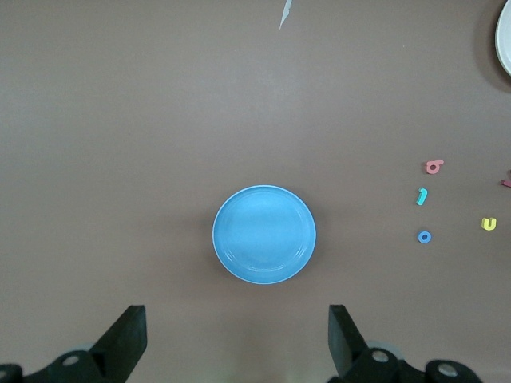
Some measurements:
Could a parallel gripper set to 9.4 centimeters close around the round mid-blue shallow plate? (yes/no)
no
How far off is the round mid-blue shallow plate from whoever took this picture in cm?
approx. 60.9 centimeters
